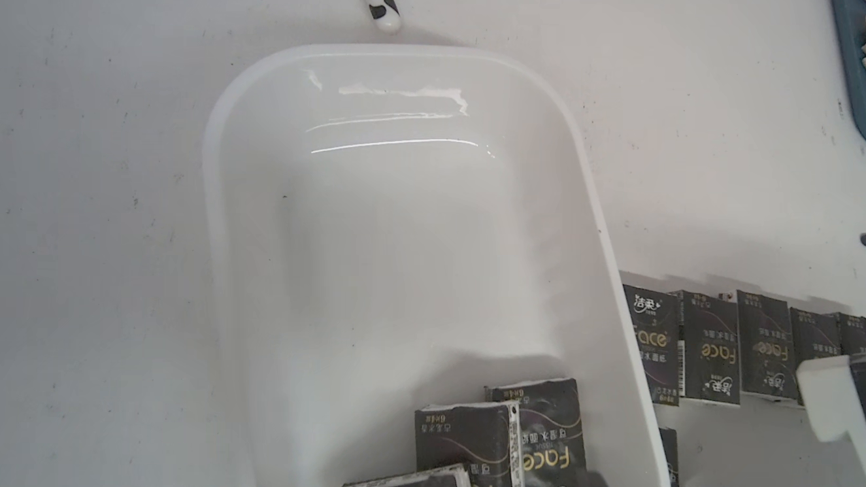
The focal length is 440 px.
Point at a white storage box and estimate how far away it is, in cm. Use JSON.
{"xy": [414, 263], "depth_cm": 24.4}
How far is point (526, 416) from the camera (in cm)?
21.8
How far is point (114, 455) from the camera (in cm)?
18.4
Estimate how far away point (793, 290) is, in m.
0.350
